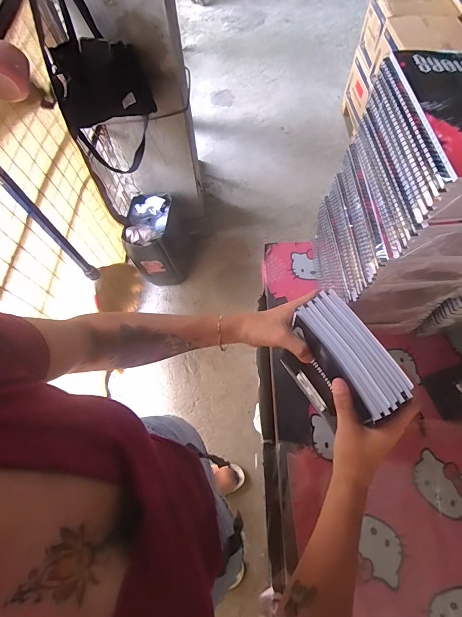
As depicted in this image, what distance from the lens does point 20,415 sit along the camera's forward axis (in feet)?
0.830

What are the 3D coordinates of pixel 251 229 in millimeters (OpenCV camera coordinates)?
(120, -458, 1857)

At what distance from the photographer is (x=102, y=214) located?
125.6cm

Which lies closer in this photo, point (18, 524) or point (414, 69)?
point (18, 524)

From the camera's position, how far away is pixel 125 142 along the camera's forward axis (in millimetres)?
1305

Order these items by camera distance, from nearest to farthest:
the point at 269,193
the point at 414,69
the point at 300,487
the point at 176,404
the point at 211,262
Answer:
the point at 414,69, the point at 300,487, the point at 176,404, the point at 211,262, the point at 269,193

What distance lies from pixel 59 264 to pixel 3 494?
888 millimetres

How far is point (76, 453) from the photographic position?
265 mm

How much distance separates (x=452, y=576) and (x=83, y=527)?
0.520m

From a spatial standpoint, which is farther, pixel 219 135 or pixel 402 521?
pixel 219 135

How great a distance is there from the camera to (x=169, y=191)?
1.545m

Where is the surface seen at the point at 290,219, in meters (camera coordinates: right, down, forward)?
(0.346, -0.524, 1.855)

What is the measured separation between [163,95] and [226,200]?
890 mm

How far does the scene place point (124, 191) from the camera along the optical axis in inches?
60.71

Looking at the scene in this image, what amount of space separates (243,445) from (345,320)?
1.140 meters

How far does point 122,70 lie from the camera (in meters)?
0.970

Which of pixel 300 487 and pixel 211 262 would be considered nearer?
pixel 300 487

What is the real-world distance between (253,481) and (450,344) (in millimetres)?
983

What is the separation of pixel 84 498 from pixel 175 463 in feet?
0.856

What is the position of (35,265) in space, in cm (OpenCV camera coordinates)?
(-49.9, -12.0, 88.4)

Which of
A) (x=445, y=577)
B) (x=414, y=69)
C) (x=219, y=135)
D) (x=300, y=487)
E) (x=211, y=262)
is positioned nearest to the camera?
(x=414, y=69)

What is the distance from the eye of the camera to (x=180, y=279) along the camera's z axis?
1.688 metres

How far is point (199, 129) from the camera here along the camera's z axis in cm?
222.1
